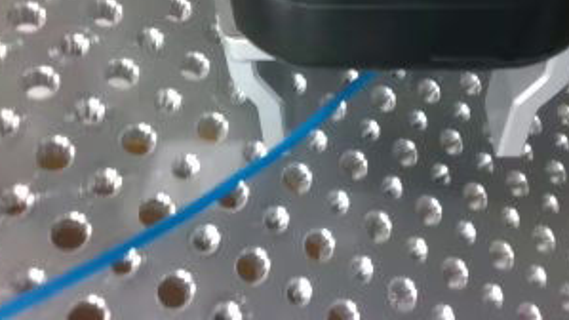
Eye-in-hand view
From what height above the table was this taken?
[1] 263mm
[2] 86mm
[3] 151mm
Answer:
3
